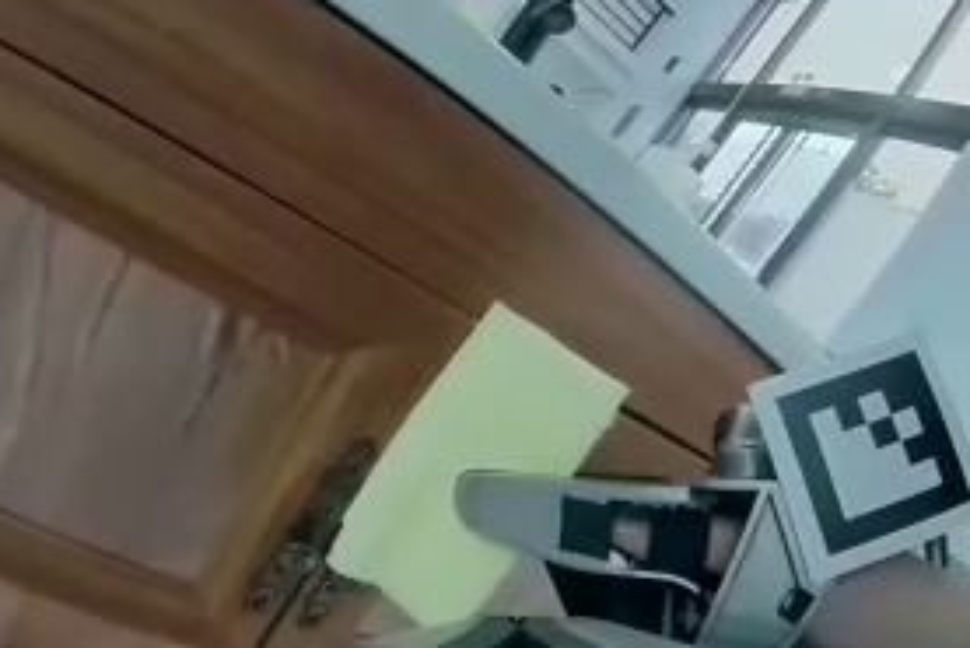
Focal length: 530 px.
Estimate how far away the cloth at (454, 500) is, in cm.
24.2
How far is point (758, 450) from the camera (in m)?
0.164
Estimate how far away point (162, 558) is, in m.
0.264
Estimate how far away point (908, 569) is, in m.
0.150
